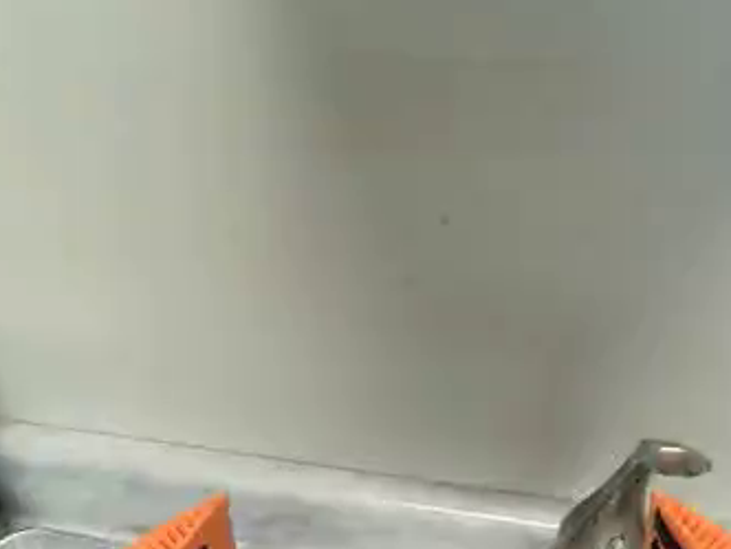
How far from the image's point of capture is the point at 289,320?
0.347 meters

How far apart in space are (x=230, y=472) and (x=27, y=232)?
0.693 ft

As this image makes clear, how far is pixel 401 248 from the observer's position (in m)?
0.304

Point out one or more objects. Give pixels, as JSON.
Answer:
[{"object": "faucet lever", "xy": [657, 459]}]

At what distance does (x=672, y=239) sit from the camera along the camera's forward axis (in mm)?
256

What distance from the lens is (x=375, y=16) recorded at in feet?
0.857

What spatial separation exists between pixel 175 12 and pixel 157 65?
0.091 feet

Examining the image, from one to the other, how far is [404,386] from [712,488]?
221mm

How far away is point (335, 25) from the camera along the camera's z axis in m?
0.268

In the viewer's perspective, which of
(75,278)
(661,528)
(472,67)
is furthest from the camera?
(75,278)

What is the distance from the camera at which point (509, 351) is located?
310mm

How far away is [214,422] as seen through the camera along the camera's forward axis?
1.340 ft

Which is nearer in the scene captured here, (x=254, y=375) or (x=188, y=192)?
(x=188, y=192)

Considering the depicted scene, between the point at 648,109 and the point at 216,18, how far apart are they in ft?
0.666

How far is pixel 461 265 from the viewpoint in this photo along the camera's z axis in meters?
0.297

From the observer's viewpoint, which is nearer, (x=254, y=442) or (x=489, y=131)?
(x=489, y=131)

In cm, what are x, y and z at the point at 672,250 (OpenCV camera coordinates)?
(15.6, -1.3, 25.8)

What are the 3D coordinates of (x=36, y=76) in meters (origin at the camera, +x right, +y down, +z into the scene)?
(-0.172, -0.100, 0.325)
